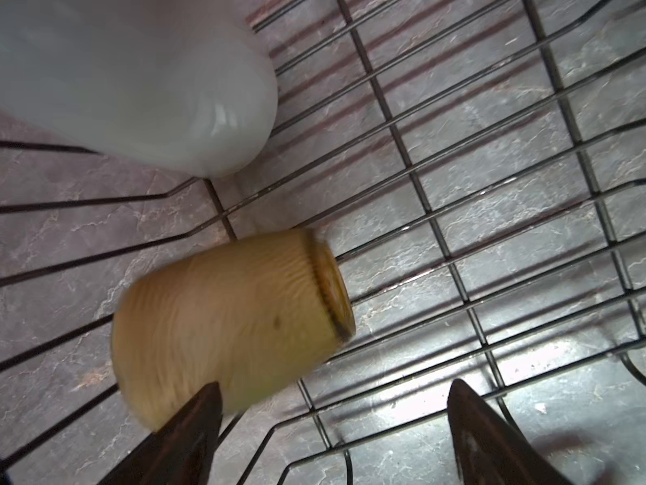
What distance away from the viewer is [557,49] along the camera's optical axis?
0.478 ft

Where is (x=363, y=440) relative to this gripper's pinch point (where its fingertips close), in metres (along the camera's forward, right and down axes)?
(0.097, 0.026, 0.080)

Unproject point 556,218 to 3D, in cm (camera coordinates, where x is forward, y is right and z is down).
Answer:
(15.5, 13.9, -1.4)

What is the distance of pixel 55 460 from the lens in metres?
0.239

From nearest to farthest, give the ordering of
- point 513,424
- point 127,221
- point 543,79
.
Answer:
point 543,79 < point 513,424 < point 127,221

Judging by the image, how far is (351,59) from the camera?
16.4 centimetres

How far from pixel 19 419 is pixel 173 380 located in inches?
10.27

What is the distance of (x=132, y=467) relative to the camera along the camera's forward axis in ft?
0.206

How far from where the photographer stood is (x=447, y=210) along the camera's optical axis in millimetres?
164

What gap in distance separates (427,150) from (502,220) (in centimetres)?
6.0

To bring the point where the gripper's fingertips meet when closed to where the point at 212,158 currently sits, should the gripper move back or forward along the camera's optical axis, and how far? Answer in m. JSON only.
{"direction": "forward", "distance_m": 0.039}

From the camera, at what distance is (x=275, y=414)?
0.658 ft

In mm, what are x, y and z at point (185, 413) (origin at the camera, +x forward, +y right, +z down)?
(79, -39, 45)

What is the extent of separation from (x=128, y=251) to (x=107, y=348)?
0.250ft

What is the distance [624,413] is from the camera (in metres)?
0.163

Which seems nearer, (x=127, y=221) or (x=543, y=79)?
(x=543, y=79)

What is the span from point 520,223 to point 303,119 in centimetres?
14.6

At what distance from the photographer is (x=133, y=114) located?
3.56 inches

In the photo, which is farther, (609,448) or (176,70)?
(609,448)

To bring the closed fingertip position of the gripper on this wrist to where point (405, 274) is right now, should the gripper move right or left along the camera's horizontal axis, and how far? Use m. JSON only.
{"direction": "right", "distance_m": 0.050}

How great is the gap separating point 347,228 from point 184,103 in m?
0.108

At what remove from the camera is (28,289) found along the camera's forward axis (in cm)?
22.3

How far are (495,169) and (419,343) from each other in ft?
0.366

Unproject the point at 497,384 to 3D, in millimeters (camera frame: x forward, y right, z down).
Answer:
(173, 114, 86)

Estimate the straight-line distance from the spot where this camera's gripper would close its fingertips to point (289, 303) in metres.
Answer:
0.034

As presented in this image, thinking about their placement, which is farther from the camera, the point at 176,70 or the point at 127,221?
the point at 127,221

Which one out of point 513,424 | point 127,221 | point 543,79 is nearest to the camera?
point 543,79
